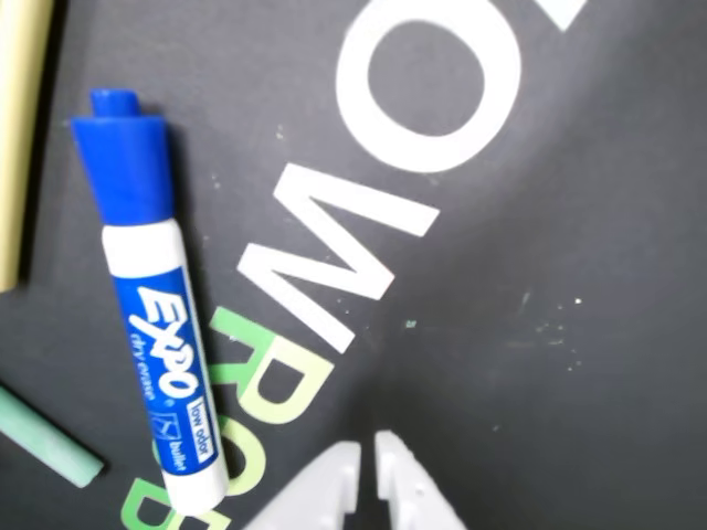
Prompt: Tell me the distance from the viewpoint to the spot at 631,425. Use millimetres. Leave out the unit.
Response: 120

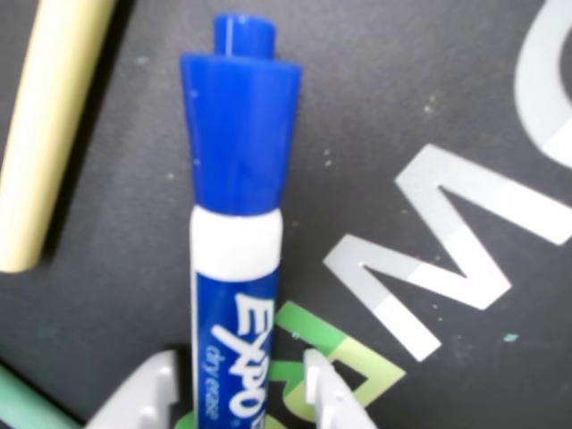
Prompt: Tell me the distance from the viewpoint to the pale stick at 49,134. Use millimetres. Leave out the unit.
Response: 56

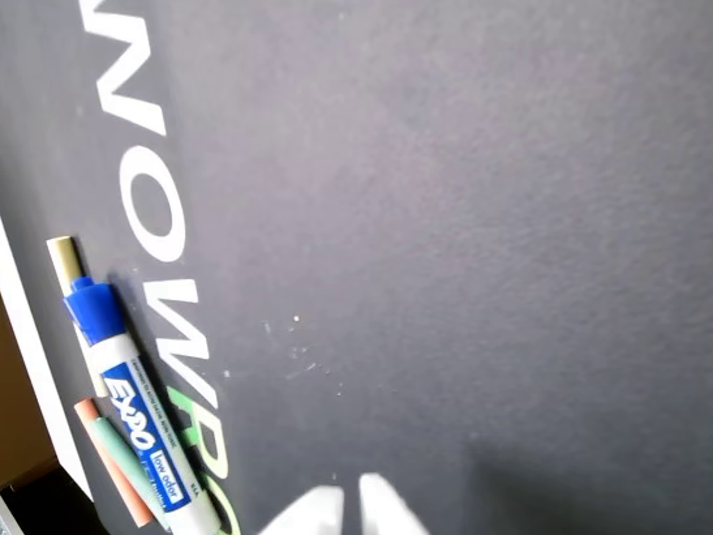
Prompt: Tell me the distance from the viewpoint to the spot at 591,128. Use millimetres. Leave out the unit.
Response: 67

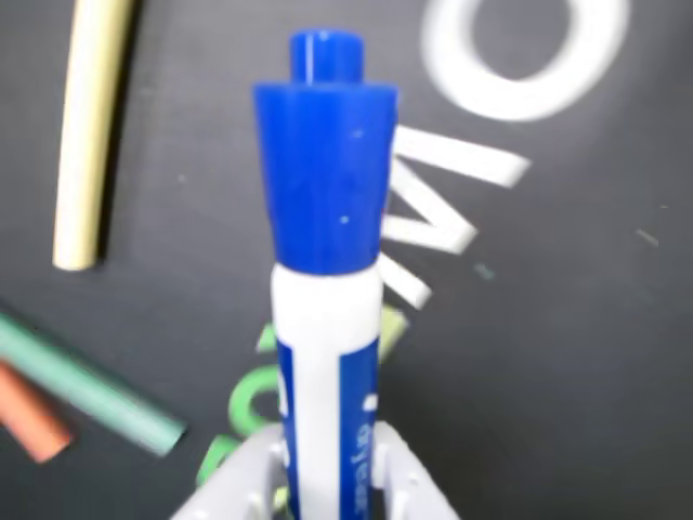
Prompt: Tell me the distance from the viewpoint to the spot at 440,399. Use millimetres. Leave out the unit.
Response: 144

